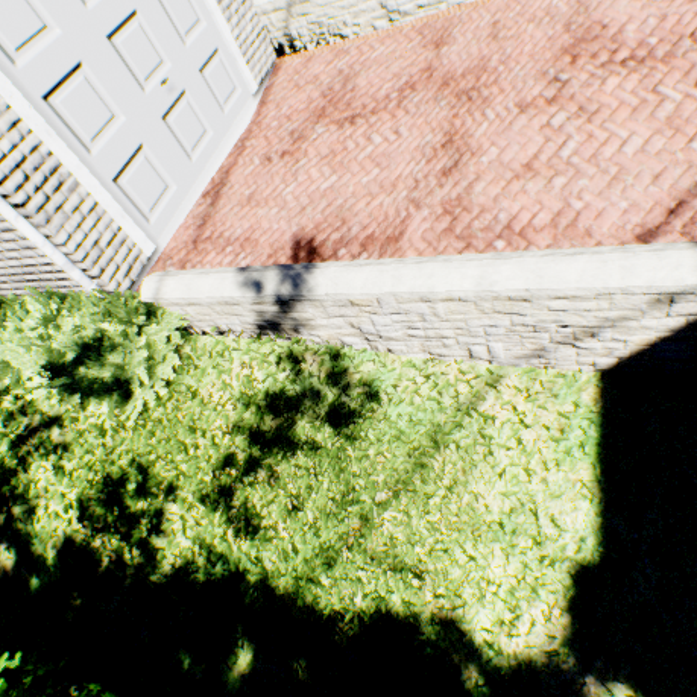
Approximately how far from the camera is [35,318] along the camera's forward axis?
4979 mm

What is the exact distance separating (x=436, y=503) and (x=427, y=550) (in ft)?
1.15

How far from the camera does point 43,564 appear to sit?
5011 mm

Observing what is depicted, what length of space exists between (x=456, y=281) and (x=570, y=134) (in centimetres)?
250

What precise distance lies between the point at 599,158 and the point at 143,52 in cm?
497

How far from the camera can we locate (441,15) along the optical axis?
21.1 ft

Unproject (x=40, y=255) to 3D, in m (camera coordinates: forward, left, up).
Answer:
(4.73, 3.05, 0.92)

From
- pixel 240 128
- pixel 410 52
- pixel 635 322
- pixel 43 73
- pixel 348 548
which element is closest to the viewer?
pixel 635 322

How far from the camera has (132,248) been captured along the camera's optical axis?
5156mm

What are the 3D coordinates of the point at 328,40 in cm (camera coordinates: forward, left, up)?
(708, 30, 470)

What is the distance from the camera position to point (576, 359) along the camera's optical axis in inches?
153

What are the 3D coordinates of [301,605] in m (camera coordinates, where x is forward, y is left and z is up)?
(3.86, 0.36, -1.95)

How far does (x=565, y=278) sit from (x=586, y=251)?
263 millimetres

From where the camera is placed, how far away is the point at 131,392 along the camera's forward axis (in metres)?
4.94

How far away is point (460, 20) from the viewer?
20.4 feet

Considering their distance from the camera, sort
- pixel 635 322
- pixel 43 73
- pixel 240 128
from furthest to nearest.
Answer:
pixel 240 128, pixel 43 73, pixel 635 322

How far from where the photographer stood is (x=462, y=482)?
3.83 m

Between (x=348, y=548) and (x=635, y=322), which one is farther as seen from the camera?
(x=348, y=548)

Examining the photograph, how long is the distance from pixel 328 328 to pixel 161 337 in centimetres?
159

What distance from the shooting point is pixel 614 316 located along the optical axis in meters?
3.36

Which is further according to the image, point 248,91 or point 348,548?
point 248,91

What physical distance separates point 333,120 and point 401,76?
3.46ft

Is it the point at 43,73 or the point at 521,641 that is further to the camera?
the point at 43,73
